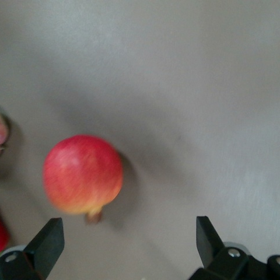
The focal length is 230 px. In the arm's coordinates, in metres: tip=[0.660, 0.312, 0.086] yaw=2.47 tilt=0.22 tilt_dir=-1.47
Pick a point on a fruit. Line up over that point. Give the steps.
Fruit: at (83, 173)
Spot straight below the gripper: (147, 197)
Offset right in the image ≈ -0.047 m
Offset up in the image ≈ 0.034 m
Image right, in the arm's axes = (cos(yaw), sin(yaw)) = (cos(2.47), sin(2.47)) = (-0.783, 0.622)
Image up, in the arm's axes = (-sin(yaw), cos(yaw)) = (-0.622, -0.783)
Move = offset right · image right + offset up · image up = -0.047 · (-0.783, 0.622) + 0.034 · (-0.622, -0.783) = (0.016, -0.056) m
Goal = tip + move = (0.660, 0.312) + (0.016, -0.056) = (0.676, 0.256) m
Distance to move = √(0.016² + (-0.056)²) = 0.058 m
Lined up already (within 0.02 m)? 0.058 ≥ 0.02, so no
